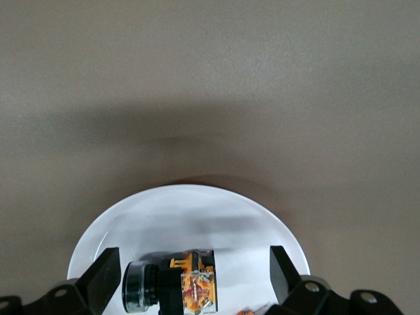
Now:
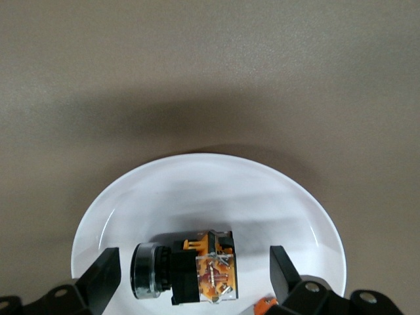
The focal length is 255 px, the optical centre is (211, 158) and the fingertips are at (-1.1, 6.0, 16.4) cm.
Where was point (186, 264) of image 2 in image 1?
[172, 280]
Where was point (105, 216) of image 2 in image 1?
[100, 236]
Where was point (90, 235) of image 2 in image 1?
[85, 255]
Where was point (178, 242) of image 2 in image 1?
[165, 261]
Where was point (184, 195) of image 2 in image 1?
[172, 219]
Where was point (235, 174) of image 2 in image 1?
[217, 201]
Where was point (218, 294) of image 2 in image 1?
[200, 307]
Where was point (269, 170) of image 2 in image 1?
[246, 200]
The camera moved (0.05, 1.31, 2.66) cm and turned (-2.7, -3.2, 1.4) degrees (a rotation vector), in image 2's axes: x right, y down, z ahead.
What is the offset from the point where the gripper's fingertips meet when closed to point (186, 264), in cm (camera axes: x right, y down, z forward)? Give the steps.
In image 1: (172, 280)
Lens distortion: small
Corrected for the turn = (172, 280) rotated by (2.7, 3.2, -1.4) degrees = (190, 266)
Disparity in x = 190 - 186 = 4 px, too small to triangulate
Depth: about 16.1 cm
Right of the camera = (x - centre x) * depth / focal length = (186 - 211) * 16.1 / 255 = -1.6 cm
Down from the camera = (y - centre y) * depth / focal length = (264 - 158) * 16.1 / 255 = 6.7 cm
Offset = (right, down, depth) - fingertips = (-1.6, 6.7, 16.1) - (-1.1, 6.0, 16.4) = (-0.5, 0.7, -0.3) cm
Would closing now pinch that exact spot? yes
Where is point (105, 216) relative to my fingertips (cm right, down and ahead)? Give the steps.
In image 1: (100, 236)
Lens distortion: small
Corrected for the turn = (100, 236) rotated by (2.7, 3.2, -1.4) degrees = (120, 224)
Disparity in x = 120 - 105 = 15 px
Pixels from centre = 120 - 211 = -91 px
Depth = (focal length * move right - pixels from centre * move ahead) / disparity = (255 * 0.05 - (-91) * 2.66) / 15 = (12.75 - (-242.06)) / 15 = 254.81 / 15 = 17.0 cm
Right of the camera = (x - centre x) * depth / focal length = (105 - 211) * 17.0 / 255 = -7.1 cm
Down from the camera = (y - centre y) * depth / focal length = (216 - 158) * 17.0 / 255 = 3.9 cm
Offset = (right, down, depth) - fingertips = (-7.1, 3.9, 17.0) - (-1.1, 6.0, 16.4) = (-6.0, -2.1, 0.6) cm
Would closing now pinch that exact spot? no
